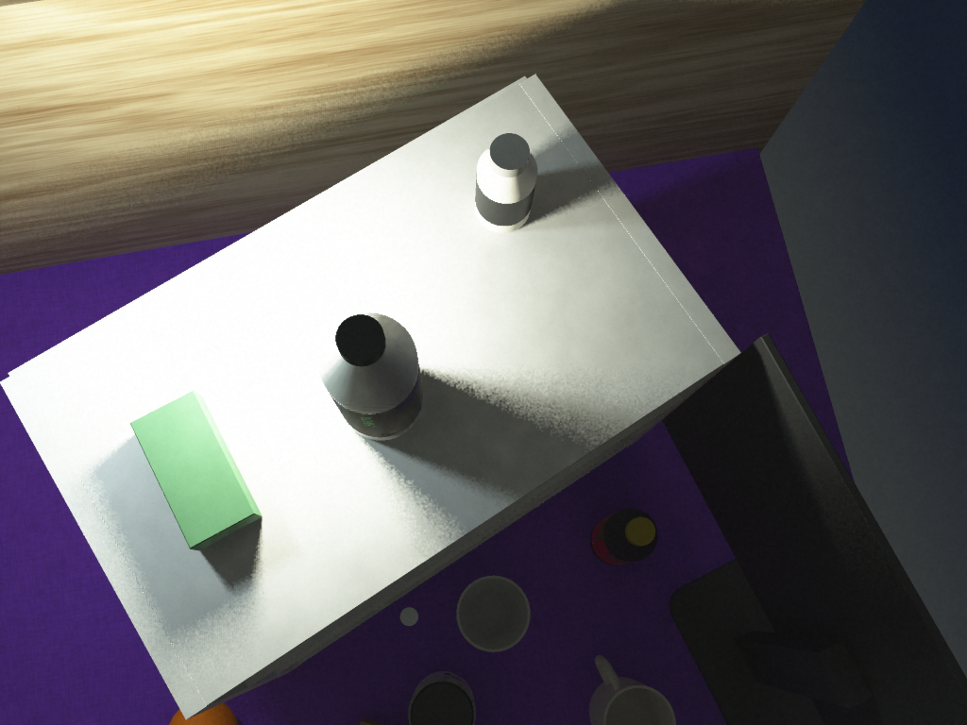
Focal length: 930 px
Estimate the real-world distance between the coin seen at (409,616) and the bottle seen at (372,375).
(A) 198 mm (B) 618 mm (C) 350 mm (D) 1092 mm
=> (B) 618 mm
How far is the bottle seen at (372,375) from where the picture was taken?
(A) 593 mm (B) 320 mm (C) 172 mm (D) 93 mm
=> (A) 593 mm
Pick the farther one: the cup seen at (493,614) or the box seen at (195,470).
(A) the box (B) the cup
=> (B) the cup
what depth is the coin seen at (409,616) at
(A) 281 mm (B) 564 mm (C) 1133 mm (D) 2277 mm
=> (C) 1133 mm
